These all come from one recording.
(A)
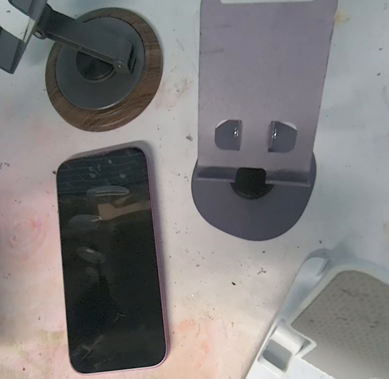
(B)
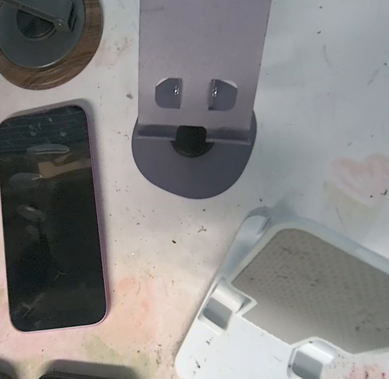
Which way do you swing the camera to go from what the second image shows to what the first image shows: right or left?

Left.

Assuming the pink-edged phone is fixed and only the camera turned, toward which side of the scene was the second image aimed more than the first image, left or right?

Right.

